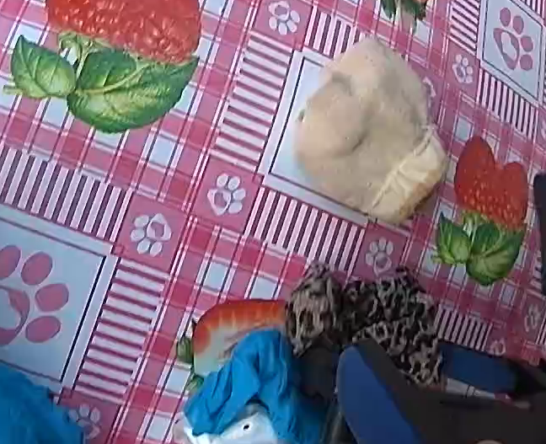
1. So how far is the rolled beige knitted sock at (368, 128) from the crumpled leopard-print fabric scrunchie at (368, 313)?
8.6 cm.
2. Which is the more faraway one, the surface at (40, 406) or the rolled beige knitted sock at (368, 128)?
The rolled beige knitted sock at (368, 128).
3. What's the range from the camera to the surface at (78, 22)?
21.5 cm.
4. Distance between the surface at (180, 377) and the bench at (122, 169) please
10.2 cm.
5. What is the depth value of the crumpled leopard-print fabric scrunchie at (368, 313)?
24.5 cm.
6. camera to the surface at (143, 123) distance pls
22.9 cm.
